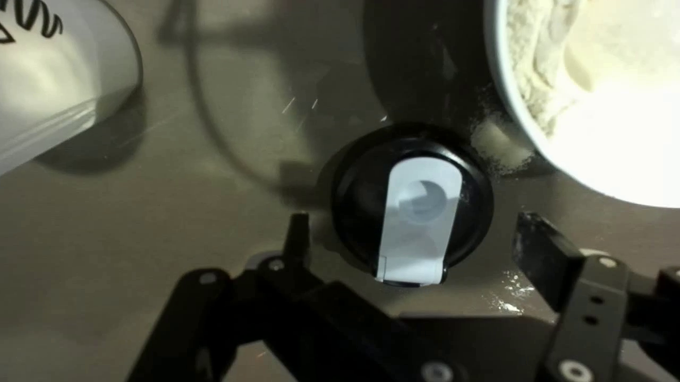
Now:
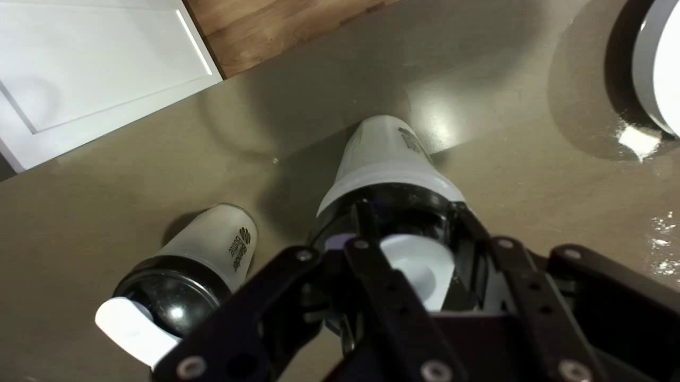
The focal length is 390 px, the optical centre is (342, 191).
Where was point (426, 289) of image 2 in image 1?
moved
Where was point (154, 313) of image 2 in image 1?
out of view
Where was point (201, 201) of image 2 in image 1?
out of view
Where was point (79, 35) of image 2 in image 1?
out of view
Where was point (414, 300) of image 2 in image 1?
on the gripper
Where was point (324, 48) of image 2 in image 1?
out of view
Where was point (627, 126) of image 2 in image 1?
[484, 116]
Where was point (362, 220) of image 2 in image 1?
on the gripper
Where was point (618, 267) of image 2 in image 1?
on the gripper
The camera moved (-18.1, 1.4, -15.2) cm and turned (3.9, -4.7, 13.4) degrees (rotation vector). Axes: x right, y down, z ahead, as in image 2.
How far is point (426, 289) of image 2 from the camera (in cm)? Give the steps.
Match in image 1: it moved, so can't triangulate
Estimated depth ≈ 16.8 cm
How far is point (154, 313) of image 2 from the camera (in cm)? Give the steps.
Match in image 1: out of view, so can't triangulate
Estimated depth ≈ 28.3 cm
